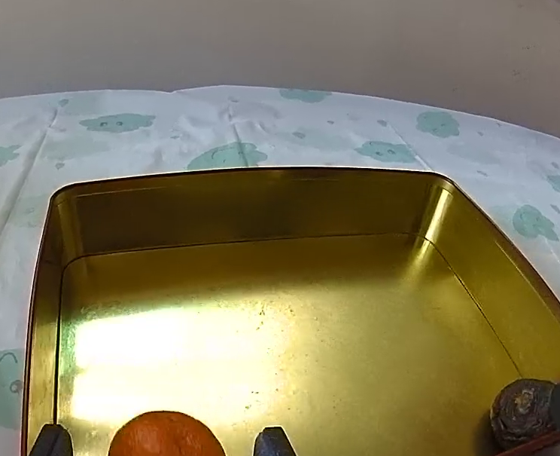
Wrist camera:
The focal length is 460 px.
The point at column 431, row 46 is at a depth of 0.624 m.
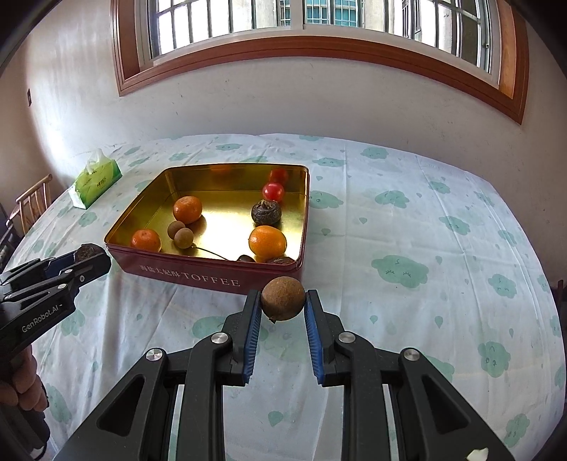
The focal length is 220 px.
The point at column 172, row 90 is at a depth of 0.579 m.
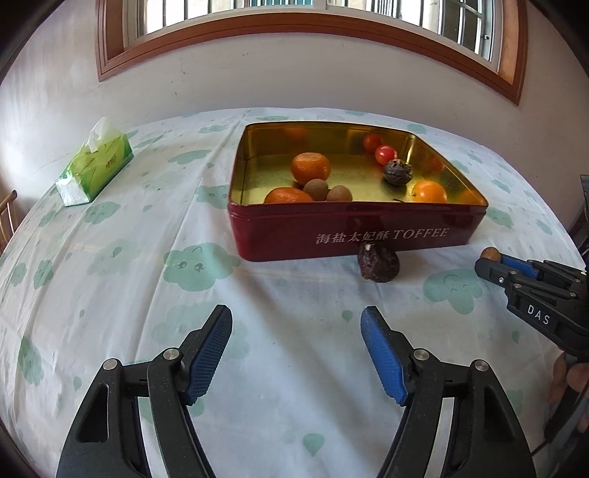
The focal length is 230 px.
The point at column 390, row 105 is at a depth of 0.540 m.
